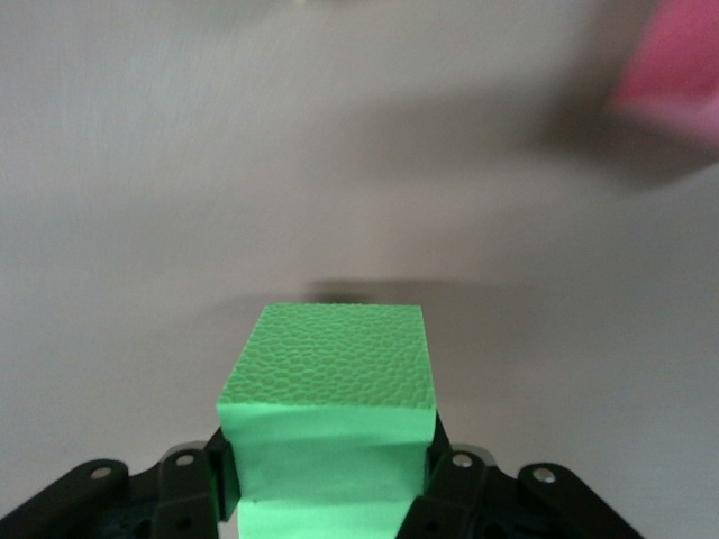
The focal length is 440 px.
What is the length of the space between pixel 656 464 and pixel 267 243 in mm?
233

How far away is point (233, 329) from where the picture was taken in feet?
0.689

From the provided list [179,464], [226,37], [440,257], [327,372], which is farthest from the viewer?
[440,257]

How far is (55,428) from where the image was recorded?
0.237 m

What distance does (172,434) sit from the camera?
23.5cm

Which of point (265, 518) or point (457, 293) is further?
point (457, 293)

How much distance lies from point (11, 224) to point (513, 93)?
22.4cm

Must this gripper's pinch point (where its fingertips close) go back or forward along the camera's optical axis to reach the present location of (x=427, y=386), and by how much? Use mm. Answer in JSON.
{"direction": "back", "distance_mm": 37}

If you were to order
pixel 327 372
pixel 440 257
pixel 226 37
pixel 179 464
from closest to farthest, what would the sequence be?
pixel 179 464, pixel 327 372, pixel 226 37, pixel 440 257

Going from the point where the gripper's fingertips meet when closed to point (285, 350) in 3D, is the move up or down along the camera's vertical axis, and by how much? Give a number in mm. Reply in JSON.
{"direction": "up", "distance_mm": 37}

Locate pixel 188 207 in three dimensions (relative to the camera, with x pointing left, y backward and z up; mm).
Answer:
(76, -189, 29)

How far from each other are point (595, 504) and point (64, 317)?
0.231 metres

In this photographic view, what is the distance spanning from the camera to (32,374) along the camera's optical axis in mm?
224

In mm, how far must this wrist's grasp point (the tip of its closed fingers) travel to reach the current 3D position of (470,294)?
87

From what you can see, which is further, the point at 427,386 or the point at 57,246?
the point at 57,246

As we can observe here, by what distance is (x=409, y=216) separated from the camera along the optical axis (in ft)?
0.613

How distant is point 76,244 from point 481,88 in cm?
18.8

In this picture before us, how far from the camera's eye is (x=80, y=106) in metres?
0.175

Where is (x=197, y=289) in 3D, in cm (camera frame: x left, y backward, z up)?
(7.7, -20.3, -0.7)

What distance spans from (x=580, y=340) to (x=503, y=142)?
4.00 inches

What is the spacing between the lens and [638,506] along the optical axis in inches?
9.54

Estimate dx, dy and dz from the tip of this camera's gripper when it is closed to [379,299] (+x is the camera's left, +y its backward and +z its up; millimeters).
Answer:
(-18, -37, 51)

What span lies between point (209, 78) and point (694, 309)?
0.234 meters

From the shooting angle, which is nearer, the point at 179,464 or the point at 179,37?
the point at 179,464

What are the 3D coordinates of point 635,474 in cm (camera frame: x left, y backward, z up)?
(-14.8, -23.4, -10.9)

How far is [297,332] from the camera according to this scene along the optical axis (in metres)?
0.155

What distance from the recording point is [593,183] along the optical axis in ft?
0.588
